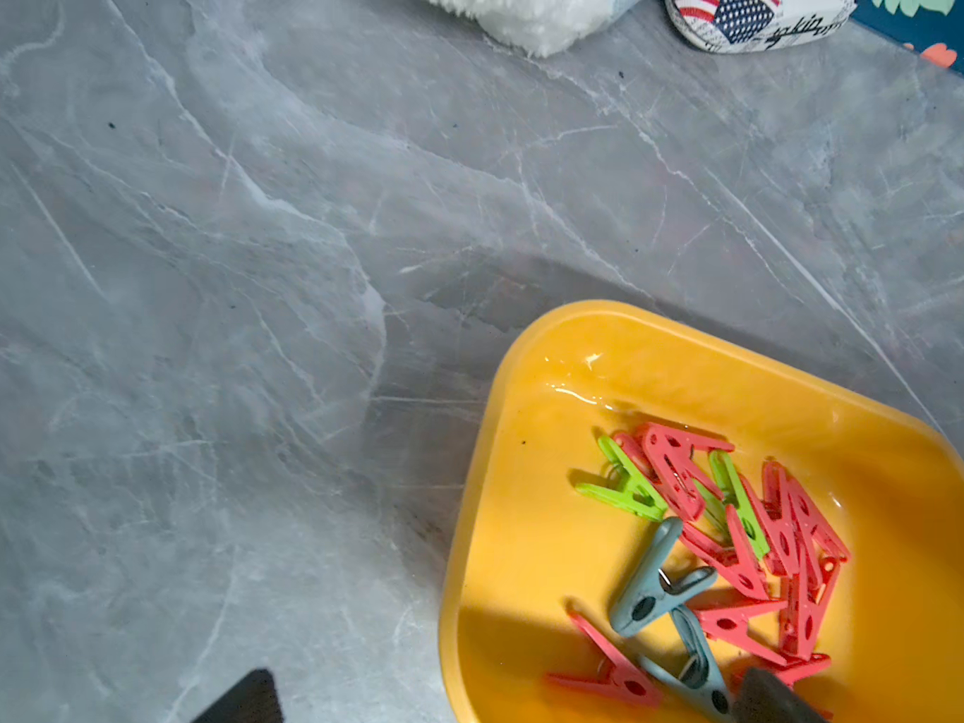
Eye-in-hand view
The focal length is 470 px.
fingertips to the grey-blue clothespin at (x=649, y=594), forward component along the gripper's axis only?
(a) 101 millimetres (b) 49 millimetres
(a) 101 millimetres
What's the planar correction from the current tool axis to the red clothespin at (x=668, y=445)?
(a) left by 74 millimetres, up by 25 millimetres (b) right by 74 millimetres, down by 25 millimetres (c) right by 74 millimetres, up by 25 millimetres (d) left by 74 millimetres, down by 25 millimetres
(b) right by 74 millimetres, down by 25 millimetres
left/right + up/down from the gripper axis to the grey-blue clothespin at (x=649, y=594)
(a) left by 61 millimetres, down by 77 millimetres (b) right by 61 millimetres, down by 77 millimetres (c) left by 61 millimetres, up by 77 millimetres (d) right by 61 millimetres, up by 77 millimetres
(b) right by 61 millimetres, down by 77 millimetres
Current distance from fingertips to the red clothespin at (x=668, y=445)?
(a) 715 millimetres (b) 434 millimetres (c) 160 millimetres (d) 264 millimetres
(c) 160 millimetres
